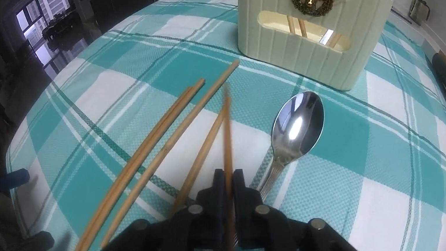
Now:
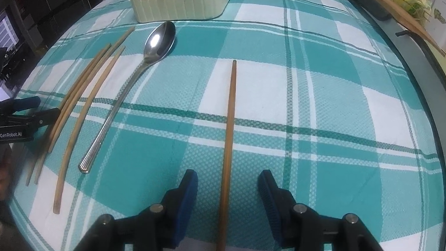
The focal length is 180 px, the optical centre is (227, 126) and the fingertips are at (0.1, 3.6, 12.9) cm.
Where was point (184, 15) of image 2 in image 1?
[316, 74]
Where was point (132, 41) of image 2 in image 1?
[240, 92]
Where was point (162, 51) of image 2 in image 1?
[306, 148]
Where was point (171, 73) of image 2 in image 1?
[316, 190]
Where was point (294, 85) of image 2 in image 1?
[410, 223]
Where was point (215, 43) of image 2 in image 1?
[359, 146]
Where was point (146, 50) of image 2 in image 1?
[285, 140]
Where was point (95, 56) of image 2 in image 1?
[178, 94]
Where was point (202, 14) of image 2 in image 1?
[339, 83]
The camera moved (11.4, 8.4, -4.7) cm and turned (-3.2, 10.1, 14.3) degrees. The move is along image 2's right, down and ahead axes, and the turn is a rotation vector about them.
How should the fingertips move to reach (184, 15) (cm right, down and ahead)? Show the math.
In image 1: (316, 74)
Lens distortion: too large to triangulate
Depth ≈ 23.2 cm
Right of the camera ≈ -6.5 cm
Down from the camera ≈ -17.0 cm
Offset = (right, down, depth) − fingertips = (-6.5, -17.0, 23.2) − (0.1, 3.6, 12.9) = (-6.6, -20.6, 10.3) cm
Would closing now pinch that exact spot? no
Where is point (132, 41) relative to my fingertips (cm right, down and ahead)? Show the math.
In image 1: (240, 92)
Lens distortion: too large to triangulate
Depth ≈ 21.6 cm
Right of the camera ≈ -14.0 cm
Down from the camera ≈ -12.4 cm
Offset = (right, down, depth) − fingertips = (-14.0, -12.4, 21.6) − (0.1, 3.6, 12.9) = (-14.1, -16.0, 8.7) cm
Would closing now pinch that exact spot? no
